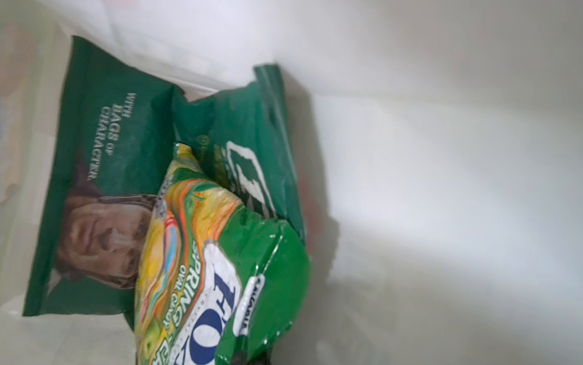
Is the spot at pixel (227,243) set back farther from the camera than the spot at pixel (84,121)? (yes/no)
no

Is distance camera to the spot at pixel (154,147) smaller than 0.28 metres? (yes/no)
yes

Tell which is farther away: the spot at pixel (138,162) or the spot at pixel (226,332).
the spot at pixel (138,162)

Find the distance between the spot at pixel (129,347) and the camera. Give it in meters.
~0.185 metres

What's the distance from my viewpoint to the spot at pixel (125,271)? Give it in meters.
~0.176 metres

